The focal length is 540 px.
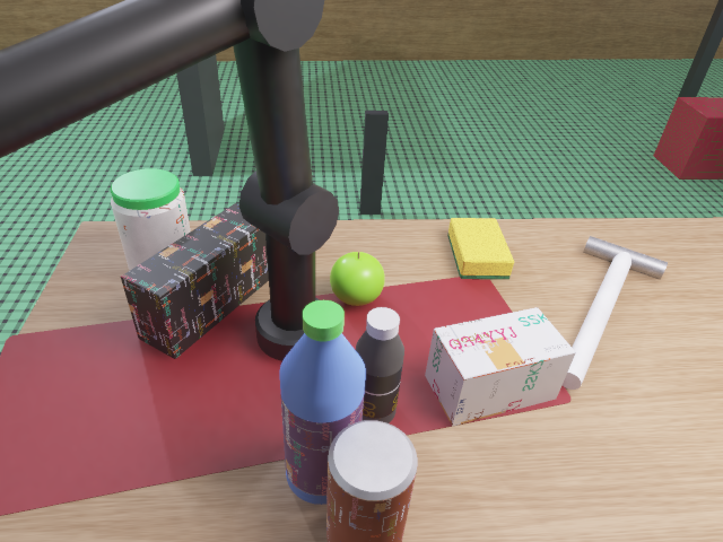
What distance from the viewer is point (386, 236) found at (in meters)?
0.83

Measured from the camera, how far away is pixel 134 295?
0.58 meters

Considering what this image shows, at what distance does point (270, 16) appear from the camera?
1.240 ft

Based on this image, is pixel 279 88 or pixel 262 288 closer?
pixel 279 88

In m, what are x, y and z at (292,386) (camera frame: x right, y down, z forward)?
(-0.052, 0.087, 0.408)

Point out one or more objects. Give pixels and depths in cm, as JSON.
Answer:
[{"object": "can", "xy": [369, 483], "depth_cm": 37.9}, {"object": "jar", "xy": [148, 212], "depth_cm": 65.0}, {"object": "box", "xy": [497, 365], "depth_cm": 53.2}]

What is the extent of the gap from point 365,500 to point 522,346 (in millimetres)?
256

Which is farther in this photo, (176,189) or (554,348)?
(176,189)

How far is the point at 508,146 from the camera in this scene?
2.80 metres

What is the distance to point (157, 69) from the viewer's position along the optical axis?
1.160 feet

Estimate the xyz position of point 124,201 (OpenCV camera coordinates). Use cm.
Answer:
(-28.0, -8.2, 64.1)

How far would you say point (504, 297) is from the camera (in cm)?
73.3

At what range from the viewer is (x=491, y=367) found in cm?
53.0

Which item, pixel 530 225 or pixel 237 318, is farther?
pixel 530 225

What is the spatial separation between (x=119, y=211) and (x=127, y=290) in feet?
0.39

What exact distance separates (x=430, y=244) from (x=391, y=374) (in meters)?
0.35

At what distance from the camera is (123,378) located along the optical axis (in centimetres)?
59.1

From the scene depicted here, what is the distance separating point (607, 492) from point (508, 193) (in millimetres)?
2019
